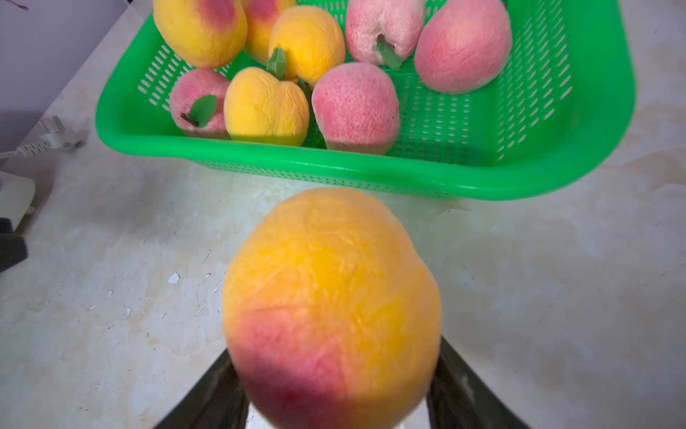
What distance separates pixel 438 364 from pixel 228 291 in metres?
0.073

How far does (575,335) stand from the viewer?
0.160 meters

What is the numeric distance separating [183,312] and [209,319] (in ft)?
0.104

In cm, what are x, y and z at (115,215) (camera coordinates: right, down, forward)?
(-27.5, 0.9, 30.0)

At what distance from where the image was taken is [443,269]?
19.3 cm

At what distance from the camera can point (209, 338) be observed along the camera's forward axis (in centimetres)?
21.9

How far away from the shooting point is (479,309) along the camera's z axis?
179 mm

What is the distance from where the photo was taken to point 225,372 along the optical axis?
0.251 feet

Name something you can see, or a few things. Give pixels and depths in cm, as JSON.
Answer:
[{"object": "red blush", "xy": [292, 358], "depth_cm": 6.0}]

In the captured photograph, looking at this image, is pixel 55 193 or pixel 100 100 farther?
pixel 55 193

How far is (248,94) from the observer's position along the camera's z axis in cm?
20.0

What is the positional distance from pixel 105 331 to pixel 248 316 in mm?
291

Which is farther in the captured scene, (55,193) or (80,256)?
(55,193)

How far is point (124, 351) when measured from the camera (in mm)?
233

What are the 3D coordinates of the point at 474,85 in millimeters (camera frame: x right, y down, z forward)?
(123, -100, 212)

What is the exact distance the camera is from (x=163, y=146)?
6.98 inches

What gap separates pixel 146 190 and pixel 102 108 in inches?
4.43
